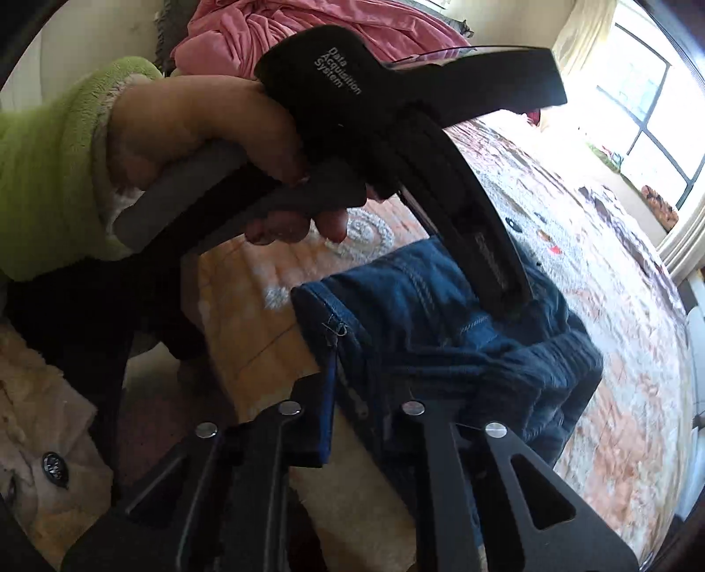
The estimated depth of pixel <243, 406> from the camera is 0.16 m.
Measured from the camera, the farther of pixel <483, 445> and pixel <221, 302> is pixel <221, 302>.
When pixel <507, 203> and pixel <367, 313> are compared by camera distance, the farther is pixel <507, 203>.
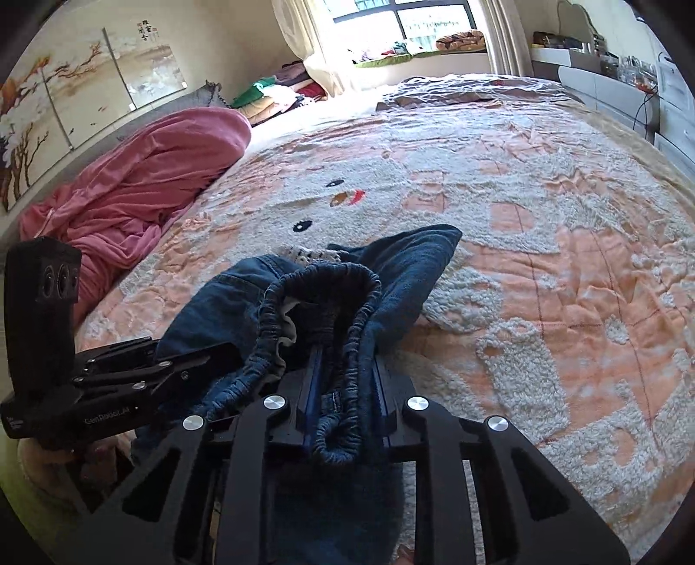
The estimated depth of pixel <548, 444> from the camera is 0.09 m.
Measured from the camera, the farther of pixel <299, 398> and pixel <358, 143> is pixel <358, 143>.
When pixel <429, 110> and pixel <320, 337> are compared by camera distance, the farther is pixel <429, 110>.
